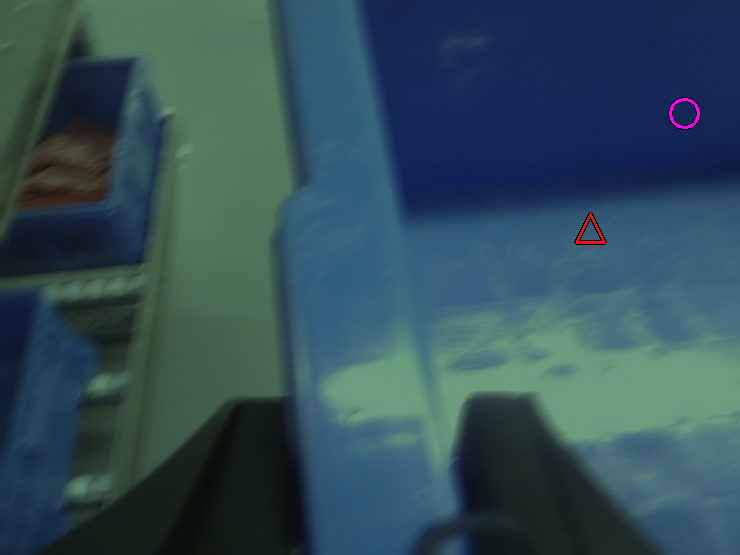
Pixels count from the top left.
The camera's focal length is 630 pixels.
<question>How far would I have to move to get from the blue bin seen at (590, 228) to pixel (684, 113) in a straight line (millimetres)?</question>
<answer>70 mm.</answer>
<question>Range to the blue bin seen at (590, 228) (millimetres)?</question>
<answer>300 mm.</answer>
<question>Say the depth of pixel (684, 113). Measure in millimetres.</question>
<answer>299 mm.</answer>
